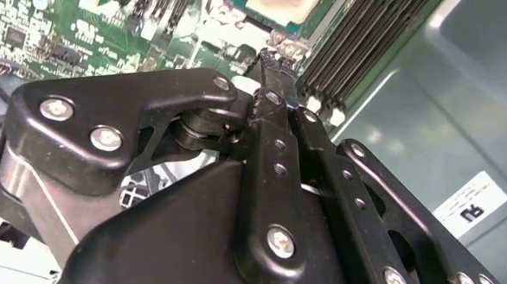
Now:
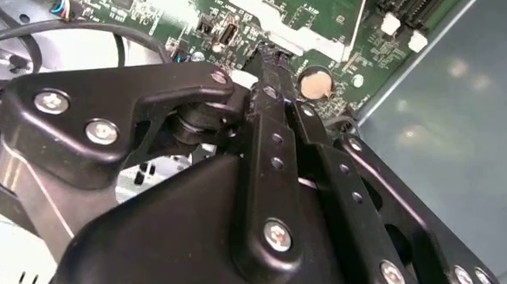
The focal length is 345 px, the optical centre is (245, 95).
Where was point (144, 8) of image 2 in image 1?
hidden
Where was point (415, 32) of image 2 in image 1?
[335, 110]
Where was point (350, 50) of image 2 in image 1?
hidden
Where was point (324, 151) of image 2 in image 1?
on the gripper
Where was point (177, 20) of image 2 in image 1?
hidden
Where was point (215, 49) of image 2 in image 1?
hidden
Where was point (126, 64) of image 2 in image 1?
hidden
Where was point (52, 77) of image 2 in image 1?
on the gripper
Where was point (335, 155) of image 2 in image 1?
on the gripper
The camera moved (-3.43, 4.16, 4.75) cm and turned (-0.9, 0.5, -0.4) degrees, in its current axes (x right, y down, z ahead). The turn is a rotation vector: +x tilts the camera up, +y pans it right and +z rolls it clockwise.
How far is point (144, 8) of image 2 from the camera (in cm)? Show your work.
Same point in image 1: hidden, so can't triangulate
Depth ~ 18.9 cm
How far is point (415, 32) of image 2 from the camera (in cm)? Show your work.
Same point in image 1: (335, 110)
Lens distortion: small
With the camera's turn undone = (335, 110) rotated by (0.9, -0.5, 0.4) degrees = (332, 105)
Parallax in x = 332 - 415 = -83 px
Pixels from centre = 332 - 245 = 87 px
Depth = (focal length * move right - pixels from centre * move ahead) / parallax = (345 * (-3.43) - 87 * 4.75) / (-83) = (-1183.35 - 413.25) / (-83) = -1596.6 / (-83) = 19.2 cm
